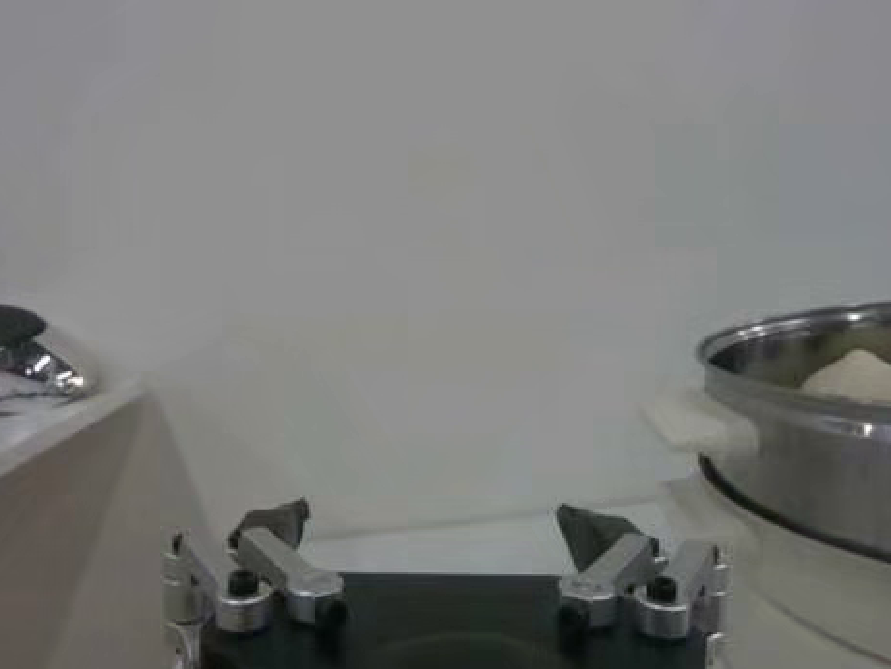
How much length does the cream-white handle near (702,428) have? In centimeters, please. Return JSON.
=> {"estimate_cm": 6.5}
